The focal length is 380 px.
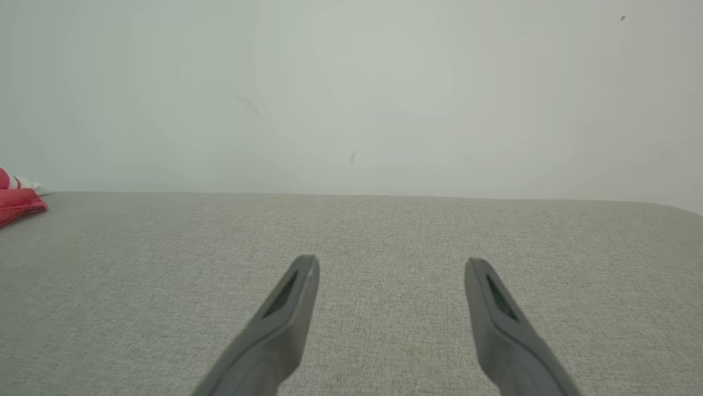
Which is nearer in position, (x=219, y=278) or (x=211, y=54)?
(x=219, y=278)

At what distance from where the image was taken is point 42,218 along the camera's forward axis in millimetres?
423

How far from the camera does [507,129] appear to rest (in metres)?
0.539

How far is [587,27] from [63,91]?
2.593 ft

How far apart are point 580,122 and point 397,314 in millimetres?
449

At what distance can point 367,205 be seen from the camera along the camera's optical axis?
1.322 ft

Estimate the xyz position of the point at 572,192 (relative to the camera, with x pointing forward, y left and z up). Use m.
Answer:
(0.562, -0.351, 0.010)

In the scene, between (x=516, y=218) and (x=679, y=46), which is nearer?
(x=516, y=218)

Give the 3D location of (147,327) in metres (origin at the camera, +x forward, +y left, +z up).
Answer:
(0.250, 0.129, -0.082)

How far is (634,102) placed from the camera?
1.607ft

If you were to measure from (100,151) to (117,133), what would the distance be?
2.09 inches

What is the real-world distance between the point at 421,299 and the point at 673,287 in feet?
0.643

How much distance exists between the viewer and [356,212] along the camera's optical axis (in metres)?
0.388

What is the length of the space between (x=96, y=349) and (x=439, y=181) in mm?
478

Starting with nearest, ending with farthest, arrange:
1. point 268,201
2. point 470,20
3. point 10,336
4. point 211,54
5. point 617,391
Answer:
point 617,391, point 10,336, point 268,201, point 470,20, point 211,54

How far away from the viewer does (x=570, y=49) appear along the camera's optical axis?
1.570 feet

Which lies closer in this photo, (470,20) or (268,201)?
(268,201)

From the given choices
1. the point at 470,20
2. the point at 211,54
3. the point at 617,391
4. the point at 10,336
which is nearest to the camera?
the point at 617,391

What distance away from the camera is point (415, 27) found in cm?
50.6

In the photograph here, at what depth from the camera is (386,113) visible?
0.563 m

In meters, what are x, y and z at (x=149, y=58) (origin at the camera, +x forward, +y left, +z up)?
(0.594, 0.297, 0.206)

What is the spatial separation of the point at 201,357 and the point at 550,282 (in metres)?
0.239

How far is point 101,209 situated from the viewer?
43.4cm
